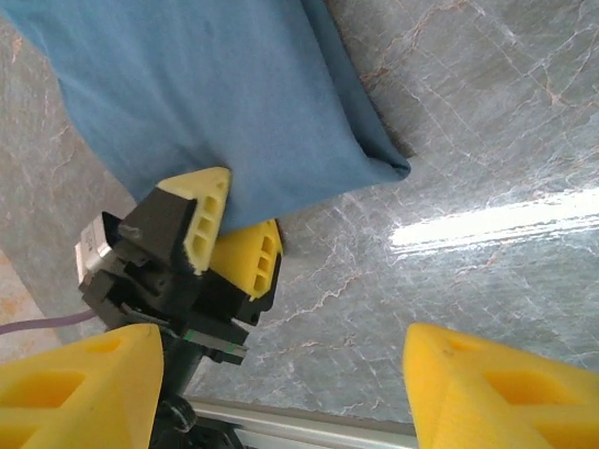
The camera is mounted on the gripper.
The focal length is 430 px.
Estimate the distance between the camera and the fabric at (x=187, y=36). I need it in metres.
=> 0.223m
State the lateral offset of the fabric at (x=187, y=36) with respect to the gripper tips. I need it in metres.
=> left by 0.049m
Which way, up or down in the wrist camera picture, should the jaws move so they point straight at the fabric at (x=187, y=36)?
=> up
